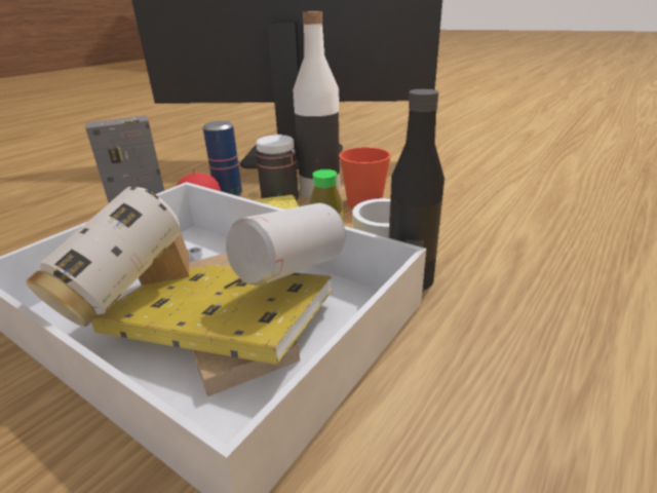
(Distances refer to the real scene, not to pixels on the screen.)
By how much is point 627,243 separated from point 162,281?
635 millimetres

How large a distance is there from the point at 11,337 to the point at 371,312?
0.39 meters

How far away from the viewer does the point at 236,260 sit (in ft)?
1.39

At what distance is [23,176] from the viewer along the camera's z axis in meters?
0.96

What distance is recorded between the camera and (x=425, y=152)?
0.46 meters

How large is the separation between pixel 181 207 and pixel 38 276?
30.4 cm

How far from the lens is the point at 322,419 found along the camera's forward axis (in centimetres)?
37.0

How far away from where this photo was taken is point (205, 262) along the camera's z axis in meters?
0.56

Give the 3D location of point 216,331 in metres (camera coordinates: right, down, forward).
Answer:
(-0.105, 0.079, 0.406)

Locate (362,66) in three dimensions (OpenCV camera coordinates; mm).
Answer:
(71, -371, 896)

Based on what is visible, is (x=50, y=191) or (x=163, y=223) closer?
(x=163, y=223)

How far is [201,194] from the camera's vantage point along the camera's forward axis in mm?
661

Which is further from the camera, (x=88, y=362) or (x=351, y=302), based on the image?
(x=351, y=302)

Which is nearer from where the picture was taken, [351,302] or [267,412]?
[267,412]

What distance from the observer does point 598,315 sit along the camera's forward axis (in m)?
0.49

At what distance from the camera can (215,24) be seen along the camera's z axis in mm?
887

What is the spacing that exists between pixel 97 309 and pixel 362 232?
0.29 meters
